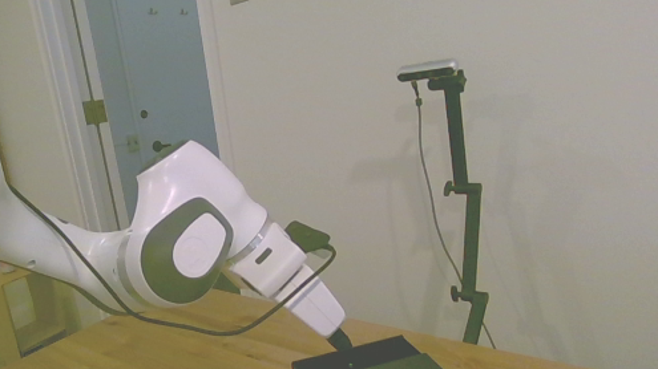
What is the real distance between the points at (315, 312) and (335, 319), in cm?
2.5
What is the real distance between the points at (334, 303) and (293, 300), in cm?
4.6
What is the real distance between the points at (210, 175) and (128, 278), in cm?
13.4
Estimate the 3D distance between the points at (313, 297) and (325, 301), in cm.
1.4
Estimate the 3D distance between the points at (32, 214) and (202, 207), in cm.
17.4
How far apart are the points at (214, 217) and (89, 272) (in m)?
0.16
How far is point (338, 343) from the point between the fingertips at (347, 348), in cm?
2.7
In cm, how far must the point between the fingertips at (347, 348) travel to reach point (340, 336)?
3.2
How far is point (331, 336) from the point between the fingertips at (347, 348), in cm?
4.3
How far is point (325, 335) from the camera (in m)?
0.56
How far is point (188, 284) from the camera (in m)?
0.50
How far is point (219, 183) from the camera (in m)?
0.55
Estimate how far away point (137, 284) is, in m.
0.50
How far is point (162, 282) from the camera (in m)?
0.49
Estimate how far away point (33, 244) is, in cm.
52.4
